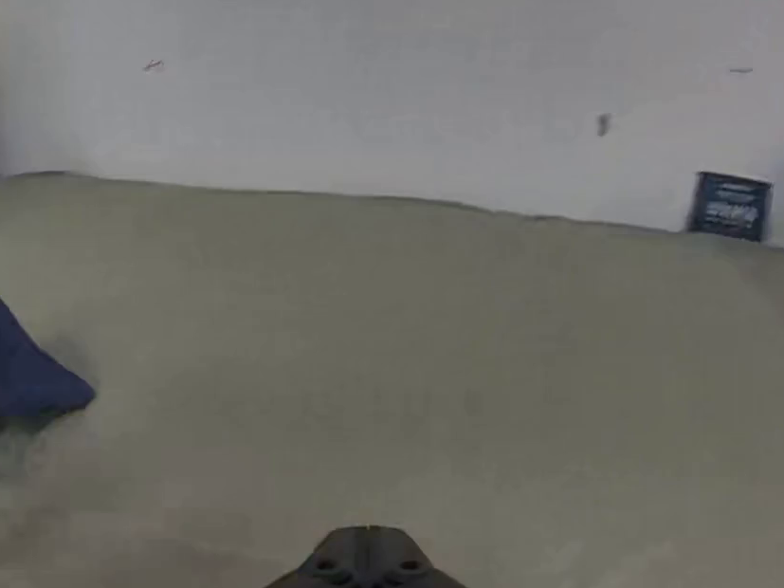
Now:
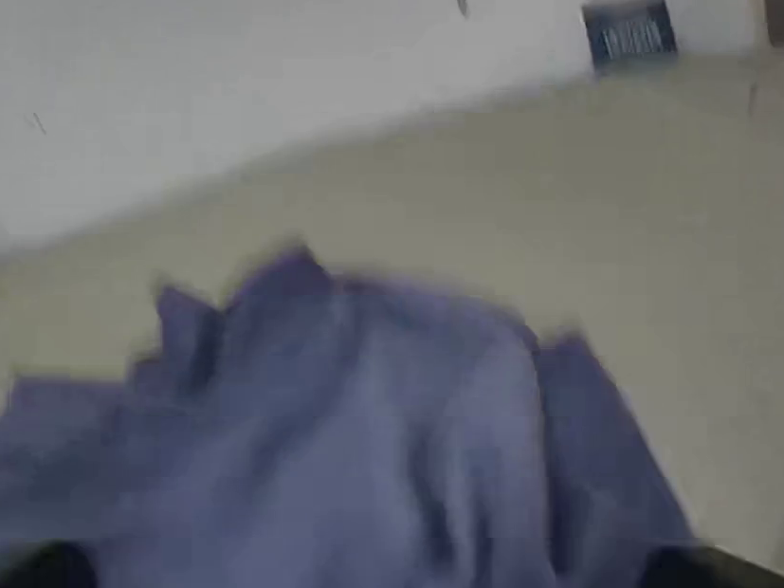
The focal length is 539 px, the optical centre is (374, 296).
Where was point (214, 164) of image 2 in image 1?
[319, 181]
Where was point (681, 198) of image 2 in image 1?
[755, 418]
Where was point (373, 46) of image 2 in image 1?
[509, 136]
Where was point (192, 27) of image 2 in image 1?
[350, 48]
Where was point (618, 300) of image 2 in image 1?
[701, 497]
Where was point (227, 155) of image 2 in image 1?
[335, 178]
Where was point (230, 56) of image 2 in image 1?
[375, 90]
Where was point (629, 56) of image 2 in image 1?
[721, 229]
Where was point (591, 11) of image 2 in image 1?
[705, 180]
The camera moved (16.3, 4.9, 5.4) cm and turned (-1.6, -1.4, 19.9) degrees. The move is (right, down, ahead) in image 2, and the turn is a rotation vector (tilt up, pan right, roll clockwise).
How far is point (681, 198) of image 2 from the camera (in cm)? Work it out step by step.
In image 1: (755, 418)
Lens distortion: too large to triangulate
Depth ≈ 38.1 cm
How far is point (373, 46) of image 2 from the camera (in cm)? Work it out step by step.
In image 1: (509, 136)
Lens distortion: too large to triangulate
Depth ≈ 94.6 cm
